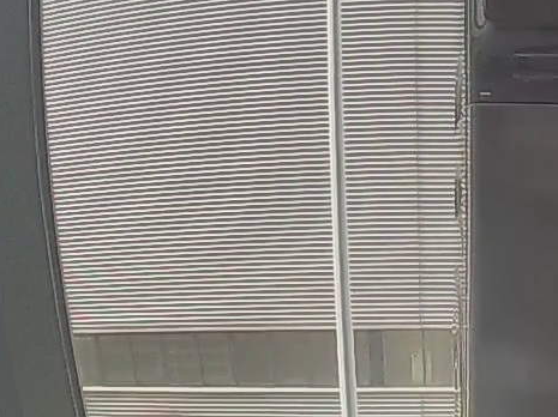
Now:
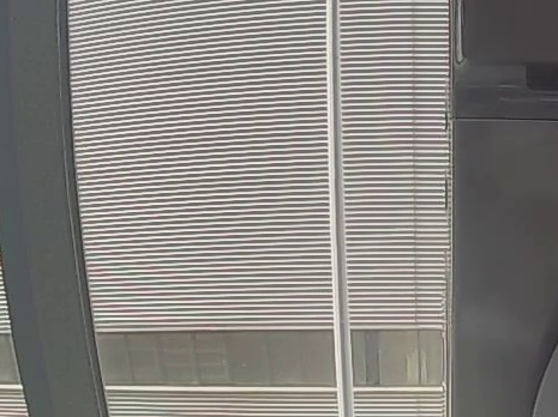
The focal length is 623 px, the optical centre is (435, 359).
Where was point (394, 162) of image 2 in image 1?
[398, 159]
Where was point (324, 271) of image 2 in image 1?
[326, 270]
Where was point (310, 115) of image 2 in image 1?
[310, 112]
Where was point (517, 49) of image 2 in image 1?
out of view
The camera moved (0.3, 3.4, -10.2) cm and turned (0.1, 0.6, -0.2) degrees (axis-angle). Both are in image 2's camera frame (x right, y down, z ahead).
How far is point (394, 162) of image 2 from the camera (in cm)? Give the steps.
Same point in image 1: (398, 159)
Lens distortion: too large to triangulate
Depth by eye ≈ 105.8 cm
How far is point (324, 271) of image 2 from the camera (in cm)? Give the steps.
Same point in image 1: (326, 270)
Lens distortion: small
With the camera's turn undone = (326, 270) rotated by (-0.1, -0.6, 0.2) degrees = (320, 271)
Disparity in x = 320 − 324 = -4 px, too small to triangulate
Depth by eye ≈ 112.1 cm
